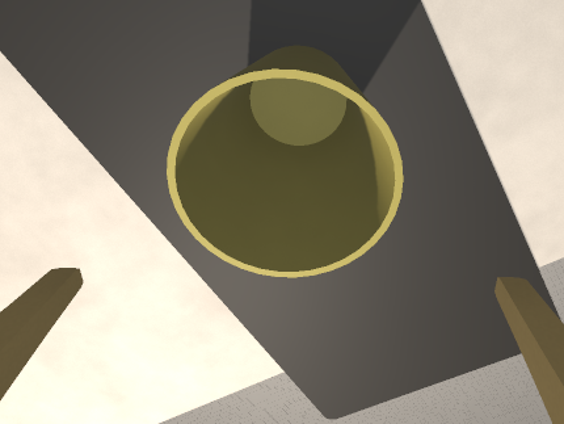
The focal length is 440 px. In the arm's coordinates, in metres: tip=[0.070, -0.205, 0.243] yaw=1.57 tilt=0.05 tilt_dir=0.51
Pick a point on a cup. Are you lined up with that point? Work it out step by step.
Cup: pixel (285, 167)
Spot straight below the gripper: (307, 85)
Error right in the image ≈ -0.012 m
Error up in the image ≈ -0.039 m
Image right, in the arm's axes = (cos(yaw), sin(yaw)) = (cos(1.57), sin(1.57)) = (0.001, 1.000)
Image up, in the arm's axes = (-sin(yaw), cos(yaw)) = (-1.000, 0.001)
Move = error right * image right + error up * image up = -0.012 * (0.001, 1.000) + (-0.039) * (-1.000, 0.001) = (0.039, -0.012) m
Goal = tip + move = (0.070, -0.205) + (0.039, -0.012) = (0.109, -0.217) m
Distance to move = sqrt(0.039^2 + (-0.012)^2) = 0.041 m
Lined up (within 0.02 m)? 0.041 >= 0.02, so no
